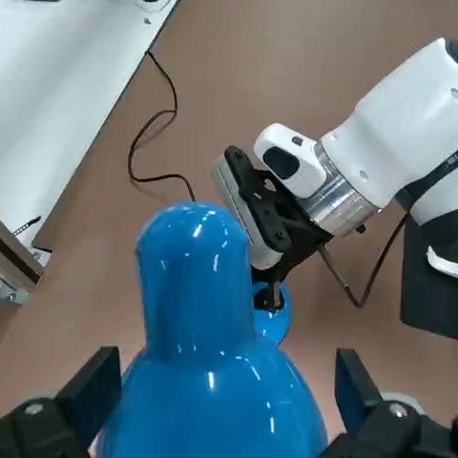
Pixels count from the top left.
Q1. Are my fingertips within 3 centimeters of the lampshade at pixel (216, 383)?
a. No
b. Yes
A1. b

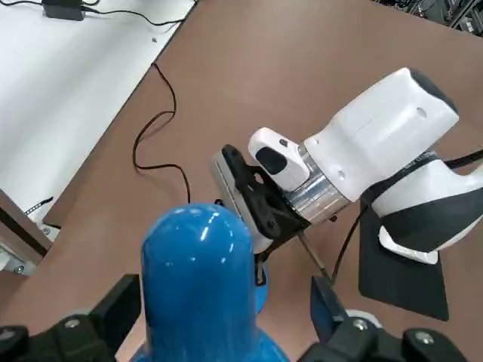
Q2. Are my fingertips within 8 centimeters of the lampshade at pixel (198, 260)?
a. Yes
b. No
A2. a

